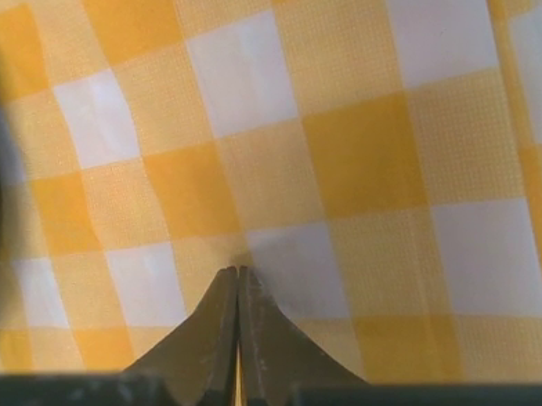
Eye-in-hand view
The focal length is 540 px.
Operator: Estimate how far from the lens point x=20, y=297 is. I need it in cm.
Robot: 18.5
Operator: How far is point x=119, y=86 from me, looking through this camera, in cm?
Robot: 14.8
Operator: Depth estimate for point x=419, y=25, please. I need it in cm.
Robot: 11.6
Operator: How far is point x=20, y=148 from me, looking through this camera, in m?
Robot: 0.167
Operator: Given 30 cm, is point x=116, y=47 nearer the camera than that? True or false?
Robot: true
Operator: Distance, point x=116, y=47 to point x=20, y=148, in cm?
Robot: 5.0
